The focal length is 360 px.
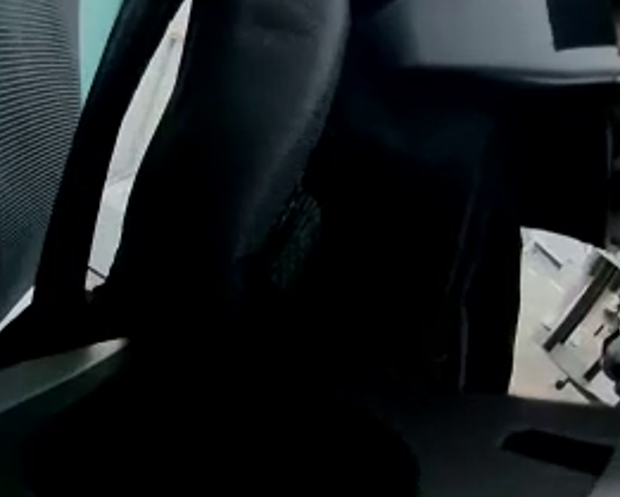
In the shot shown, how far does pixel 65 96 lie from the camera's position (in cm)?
22.0

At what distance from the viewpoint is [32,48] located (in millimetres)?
160

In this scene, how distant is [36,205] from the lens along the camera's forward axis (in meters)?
0.206

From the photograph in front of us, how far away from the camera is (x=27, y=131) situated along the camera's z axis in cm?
17.6
